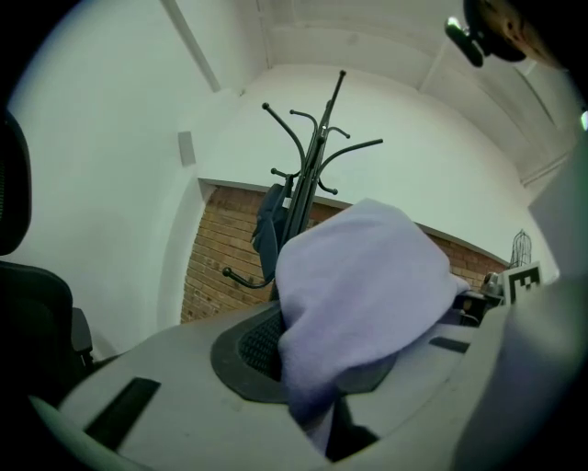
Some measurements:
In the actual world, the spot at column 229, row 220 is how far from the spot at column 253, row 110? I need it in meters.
0.863 meters.
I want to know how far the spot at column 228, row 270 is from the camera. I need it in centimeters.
27.9 centimeters.
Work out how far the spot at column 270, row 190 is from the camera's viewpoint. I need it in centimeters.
38.7 centimeters.
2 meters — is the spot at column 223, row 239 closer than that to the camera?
Yes.
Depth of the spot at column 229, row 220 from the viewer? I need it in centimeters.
84.8 centimeters.
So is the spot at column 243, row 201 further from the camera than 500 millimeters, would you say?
Yes.
